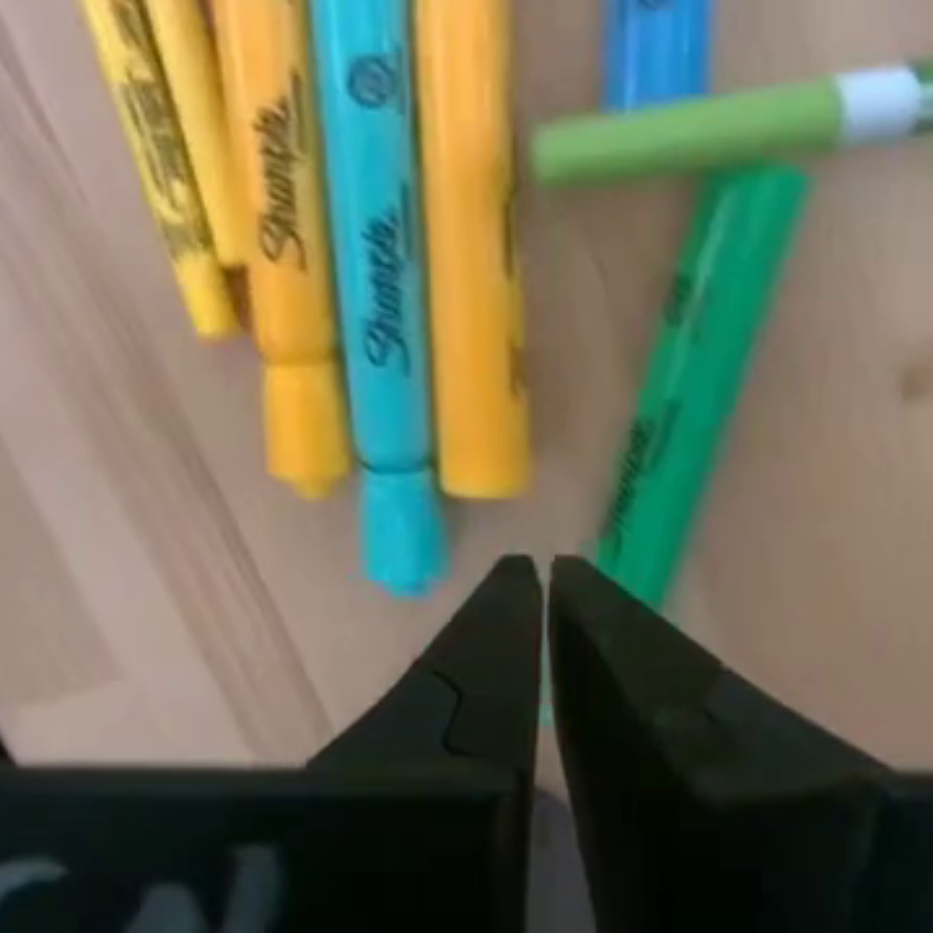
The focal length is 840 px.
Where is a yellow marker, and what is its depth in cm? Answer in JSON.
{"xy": [467, 320], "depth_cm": 15.6}
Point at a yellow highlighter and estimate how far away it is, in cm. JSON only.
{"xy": [273, 130], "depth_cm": 15.3}
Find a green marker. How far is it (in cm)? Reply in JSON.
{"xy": [895, 102], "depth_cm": 12.9}
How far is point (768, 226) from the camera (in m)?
0.142
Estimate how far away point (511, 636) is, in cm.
7.8
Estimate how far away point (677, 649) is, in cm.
7.7
